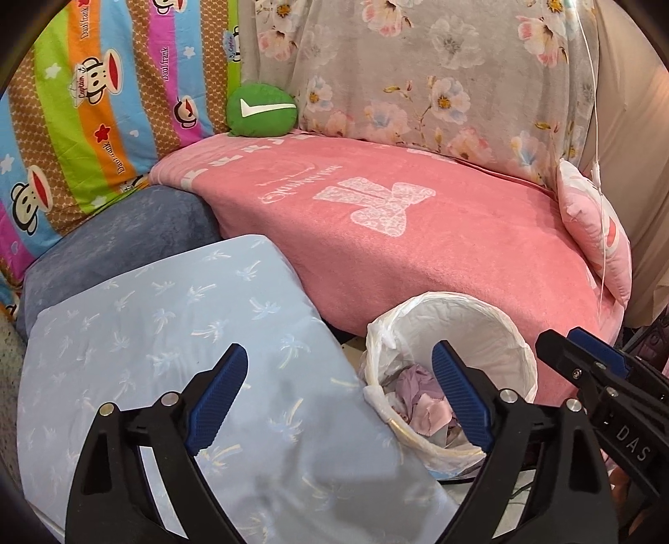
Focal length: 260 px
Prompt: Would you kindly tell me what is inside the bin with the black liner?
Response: The bin's liner is actually white, and it holds some crumpled pinkish and purplish material that looks like fabric.

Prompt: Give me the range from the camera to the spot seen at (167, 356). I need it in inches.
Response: 11.1 inches

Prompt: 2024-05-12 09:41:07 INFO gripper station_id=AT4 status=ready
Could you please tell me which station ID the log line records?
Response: The log line records the station ID as AT4.

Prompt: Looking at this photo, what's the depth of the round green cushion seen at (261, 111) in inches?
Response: 39.0 inches

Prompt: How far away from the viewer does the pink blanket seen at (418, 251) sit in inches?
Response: 16.4 inches

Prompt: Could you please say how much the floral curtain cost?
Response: I'm sorry, but the photo can't tell me what the curtain cost.

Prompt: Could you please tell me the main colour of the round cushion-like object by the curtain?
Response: Green

